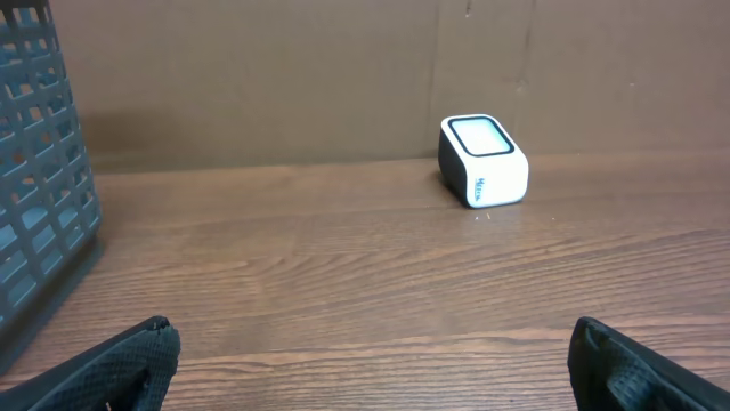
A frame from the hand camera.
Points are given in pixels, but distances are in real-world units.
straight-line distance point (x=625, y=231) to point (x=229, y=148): 578 mm
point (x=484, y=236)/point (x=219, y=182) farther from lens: point (x=219, y=182)
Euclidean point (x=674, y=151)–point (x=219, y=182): 781 mm
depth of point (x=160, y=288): 361 mm
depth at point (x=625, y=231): 438 mm
